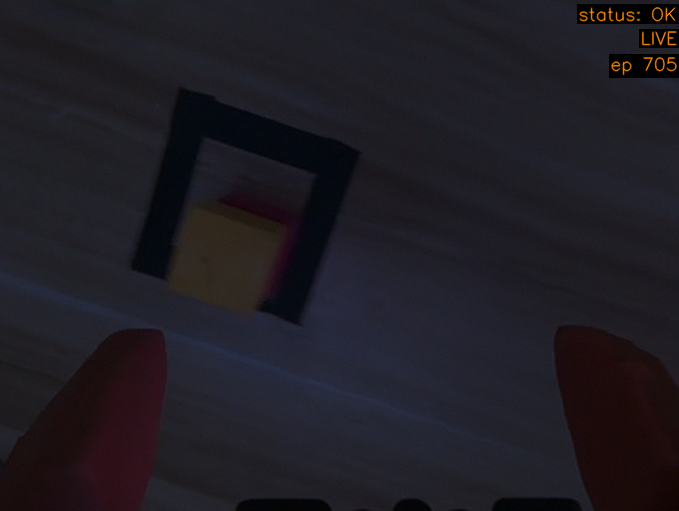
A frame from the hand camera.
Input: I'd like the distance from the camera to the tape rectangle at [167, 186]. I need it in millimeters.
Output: Approx. 375 mm.
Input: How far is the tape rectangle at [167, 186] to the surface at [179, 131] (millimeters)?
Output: Approx. 30 mm.
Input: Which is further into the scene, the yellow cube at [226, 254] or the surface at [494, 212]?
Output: The surface at [494, 212].
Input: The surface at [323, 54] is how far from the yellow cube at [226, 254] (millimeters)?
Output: Approx. 128 mm.
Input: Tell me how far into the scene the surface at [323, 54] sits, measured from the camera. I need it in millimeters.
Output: Approx. 362 mm.
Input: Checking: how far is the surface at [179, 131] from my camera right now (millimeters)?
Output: Approx. 371 mm.
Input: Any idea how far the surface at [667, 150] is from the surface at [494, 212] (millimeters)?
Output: Approx. 96 mm.
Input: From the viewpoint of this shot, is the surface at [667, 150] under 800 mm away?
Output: Yep.
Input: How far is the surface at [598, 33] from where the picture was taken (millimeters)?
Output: Approx. 356 mm.
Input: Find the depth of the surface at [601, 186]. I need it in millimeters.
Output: Approx. 368 mm.
